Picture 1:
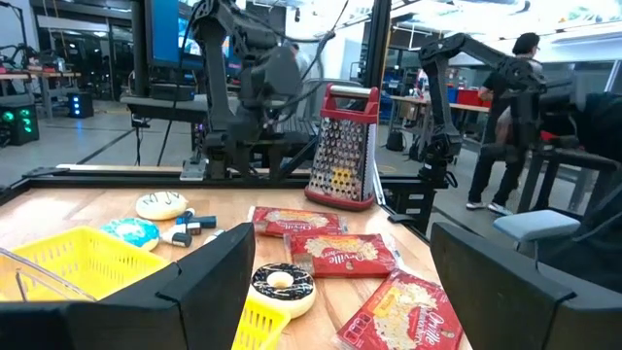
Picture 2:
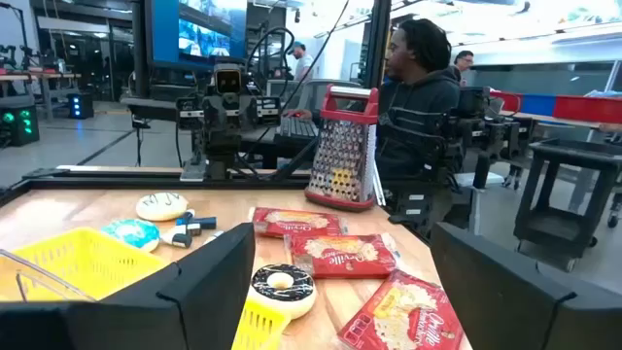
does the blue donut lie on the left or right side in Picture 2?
left
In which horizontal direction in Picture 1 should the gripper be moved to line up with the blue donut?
left
